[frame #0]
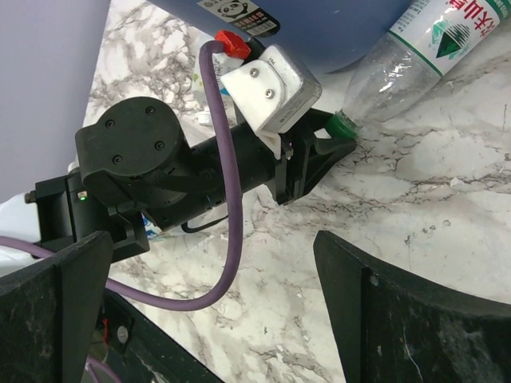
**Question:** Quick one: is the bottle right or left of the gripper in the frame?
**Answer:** Right.

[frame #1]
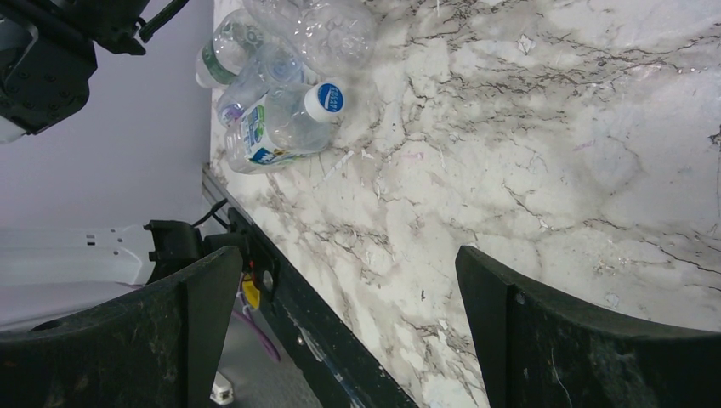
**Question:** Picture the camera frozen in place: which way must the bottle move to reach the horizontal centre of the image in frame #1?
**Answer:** Right.

